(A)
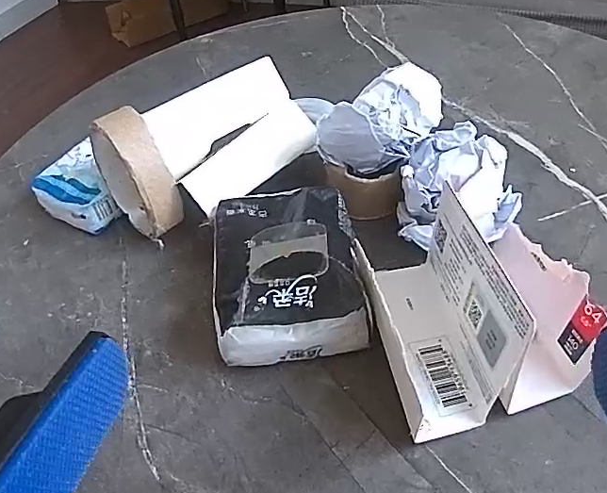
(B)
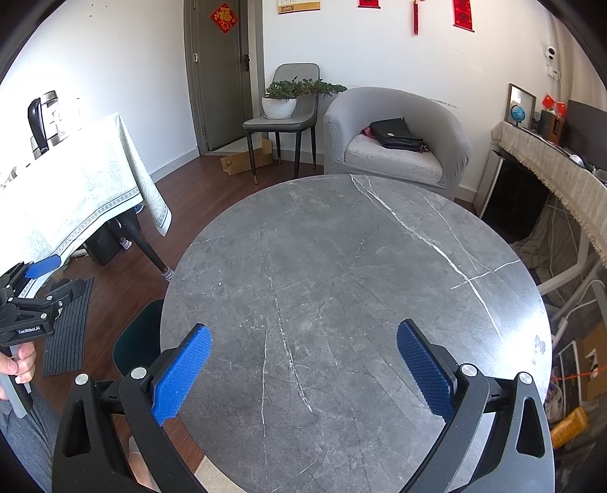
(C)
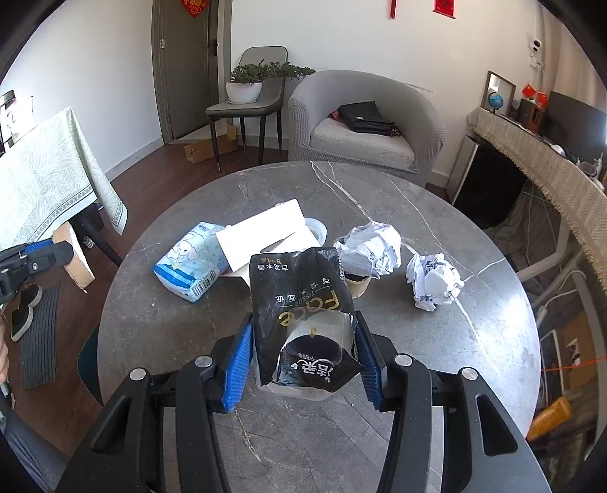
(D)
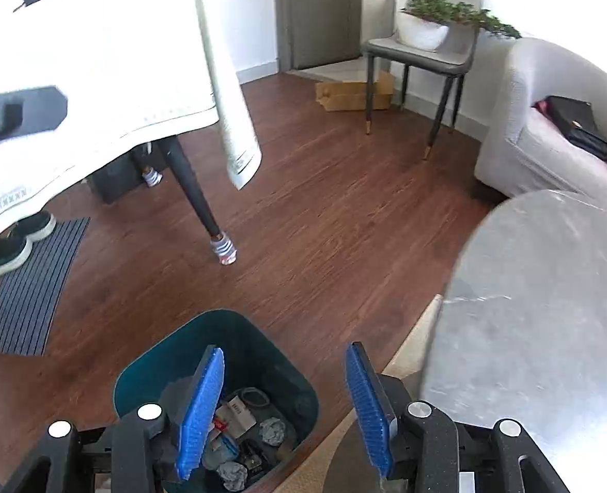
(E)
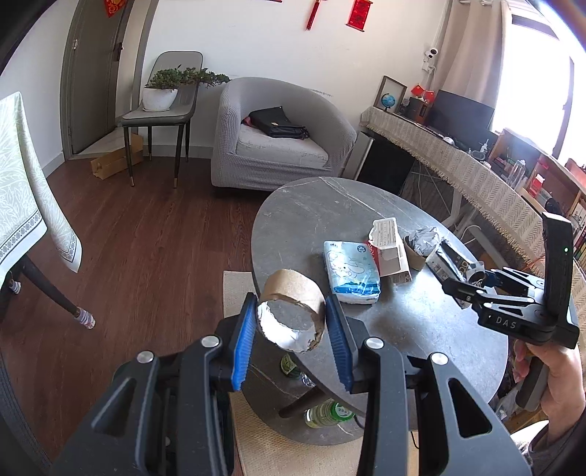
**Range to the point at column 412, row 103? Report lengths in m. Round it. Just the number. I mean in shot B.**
1.09

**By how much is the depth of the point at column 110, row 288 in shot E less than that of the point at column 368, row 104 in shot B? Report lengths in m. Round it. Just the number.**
0.52

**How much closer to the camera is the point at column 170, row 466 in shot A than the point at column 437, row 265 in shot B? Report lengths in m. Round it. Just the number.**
0.06

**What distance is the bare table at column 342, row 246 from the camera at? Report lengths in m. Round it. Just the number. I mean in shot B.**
0.27

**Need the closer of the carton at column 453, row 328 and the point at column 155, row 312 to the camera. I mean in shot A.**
carton at column 453, row 328

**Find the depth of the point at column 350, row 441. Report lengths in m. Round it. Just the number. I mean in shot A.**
0.18

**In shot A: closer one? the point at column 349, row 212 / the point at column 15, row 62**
point at column 349, row 212

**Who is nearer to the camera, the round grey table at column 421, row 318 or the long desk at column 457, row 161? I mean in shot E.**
round grey table

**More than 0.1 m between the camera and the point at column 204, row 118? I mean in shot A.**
Yes

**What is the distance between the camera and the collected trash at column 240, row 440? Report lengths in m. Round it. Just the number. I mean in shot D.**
0.52

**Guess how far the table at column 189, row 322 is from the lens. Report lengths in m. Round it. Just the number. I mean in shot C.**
0.17

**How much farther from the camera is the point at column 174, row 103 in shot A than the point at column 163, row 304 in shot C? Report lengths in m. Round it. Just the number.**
0.08

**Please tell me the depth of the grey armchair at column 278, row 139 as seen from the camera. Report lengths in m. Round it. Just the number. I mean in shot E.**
1.09

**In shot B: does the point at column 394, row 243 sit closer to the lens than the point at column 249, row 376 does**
No

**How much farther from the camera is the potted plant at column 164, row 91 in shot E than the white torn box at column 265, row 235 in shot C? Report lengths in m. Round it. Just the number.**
0.70

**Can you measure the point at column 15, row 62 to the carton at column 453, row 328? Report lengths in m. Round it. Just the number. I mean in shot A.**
2.05

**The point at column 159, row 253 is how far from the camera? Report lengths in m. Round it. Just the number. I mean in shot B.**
1.04

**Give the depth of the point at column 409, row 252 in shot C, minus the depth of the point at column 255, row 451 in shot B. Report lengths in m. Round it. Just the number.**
0.12

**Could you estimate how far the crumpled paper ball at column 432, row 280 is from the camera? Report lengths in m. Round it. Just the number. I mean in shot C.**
0.17

